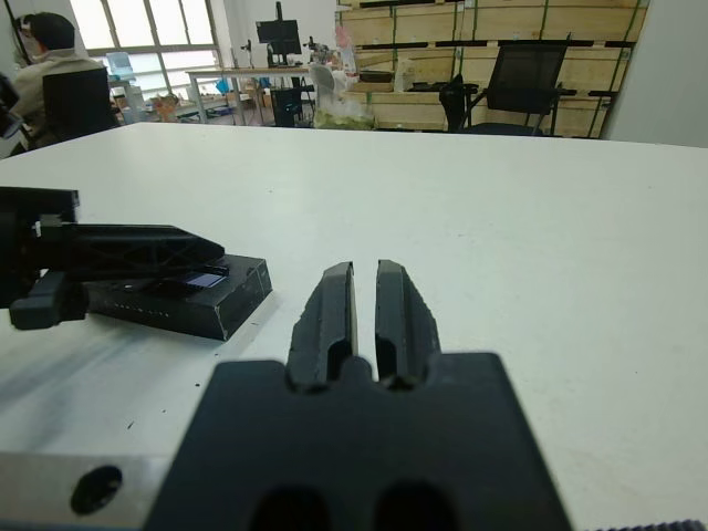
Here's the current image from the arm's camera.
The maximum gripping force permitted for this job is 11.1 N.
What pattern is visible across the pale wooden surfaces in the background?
Dark straps or bands cross the wooden surfaces both horizontally and vertically.
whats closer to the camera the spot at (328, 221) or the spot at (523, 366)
the spot at (523, 366)
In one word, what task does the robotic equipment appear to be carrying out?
Grasping
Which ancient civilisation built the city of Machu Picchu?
The Inca civilisation
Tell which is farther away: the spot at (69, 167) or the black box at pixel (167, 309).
the spot at (69, 167)
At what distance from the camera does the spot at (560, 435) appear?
136 mm
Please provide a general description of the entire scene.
A dark two-fingered gripper points across a large white tabletop, while a second black gripper on the left is positioned at a dark box. In the background are a seated person, a desk with a monitor, an office chair, large windows and stacked wooden crates.
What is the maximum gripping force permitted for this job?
The maximum permitted gripping force is 11.1 N.
